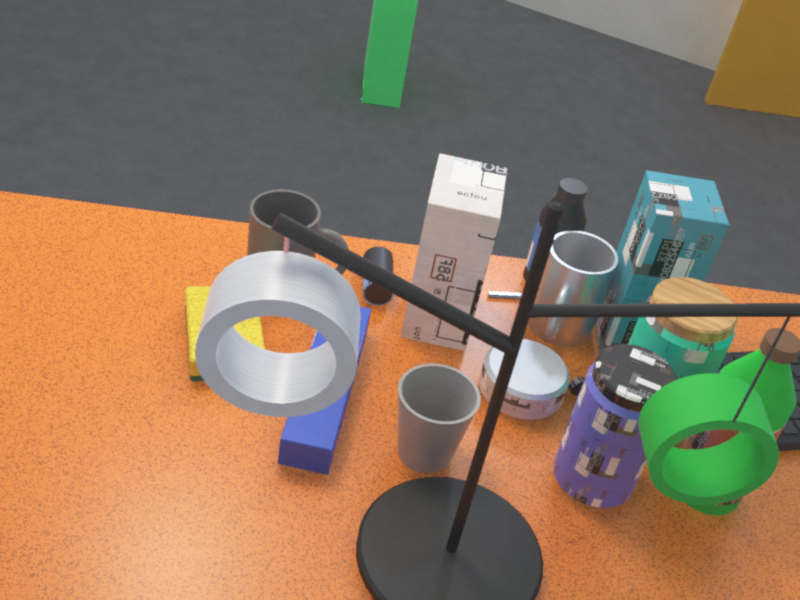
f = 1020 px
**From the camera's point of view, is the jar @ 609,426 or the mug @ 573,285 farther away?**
mug

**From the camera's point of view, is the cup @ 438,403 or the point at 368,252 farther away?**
point at 368,252

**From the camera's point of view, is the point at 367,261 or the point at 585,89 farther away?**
point at 585,89

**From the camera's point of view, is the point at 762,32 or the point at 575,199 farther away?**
point at 762,32

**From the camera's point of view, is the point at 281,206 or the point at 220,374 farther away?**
point at 281,206

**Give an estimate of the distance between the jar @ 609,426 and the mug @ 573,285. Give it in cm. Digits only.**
21.1

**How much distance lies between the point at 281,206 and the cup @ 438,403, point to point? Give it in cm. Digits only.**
28.2

